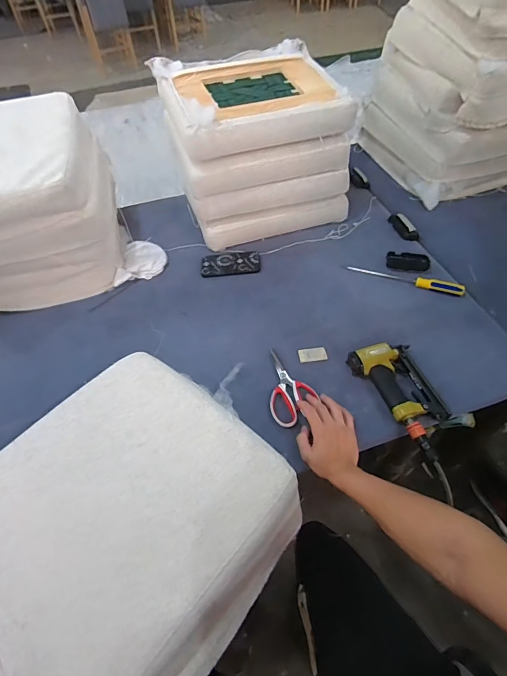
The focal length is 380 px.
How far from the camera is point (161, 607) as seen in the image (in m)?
0.52

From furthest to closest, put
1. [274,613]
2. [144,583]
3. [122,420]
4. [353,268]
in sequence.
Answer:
[274,613] → [353,268] → [122,420] → [144,583]

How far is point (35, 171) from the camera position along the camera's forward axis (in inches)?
31.72

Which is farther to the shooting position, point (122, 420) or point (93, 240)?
point (93, 240)

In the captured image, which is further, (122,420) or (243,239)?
(243,239)

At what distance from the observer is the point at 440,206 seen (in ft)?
3.98

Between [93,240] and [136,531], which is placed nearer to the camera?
[136,531]

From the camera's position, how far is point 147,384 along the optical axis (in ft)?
2.44

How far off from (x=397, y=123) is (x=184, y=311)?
93.5 centimetres

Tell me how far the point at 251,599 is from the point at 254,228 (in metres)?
0.89

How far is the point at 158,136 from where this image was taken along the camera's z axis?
2075 mm

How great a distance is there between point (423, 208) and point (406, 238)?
0.15m

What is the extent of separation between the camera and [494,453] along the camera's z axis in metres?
1.67

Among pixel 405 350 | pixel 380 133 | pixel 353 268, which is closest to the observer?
pixel 405 350

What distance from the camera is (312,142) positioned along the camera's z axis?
98.6cm

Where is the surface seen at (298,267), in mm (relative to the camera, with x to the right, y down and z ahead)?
(127, -201, 1083)

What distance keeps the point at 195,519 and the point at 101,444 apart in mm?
213

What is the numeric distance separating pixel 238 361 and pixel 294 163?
55.6 cm

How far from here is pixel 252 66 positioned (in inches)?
44.69

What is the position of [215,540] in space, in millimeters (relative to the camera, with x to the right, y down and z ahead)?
(-58, 309, 579)

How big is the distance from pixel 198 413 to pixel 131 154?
1.68 meters

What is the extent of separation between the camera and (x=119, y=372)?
0.76 m

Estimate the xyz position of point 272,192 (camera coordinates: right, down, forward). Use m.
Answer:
(0.052, -0.400, 1.041)
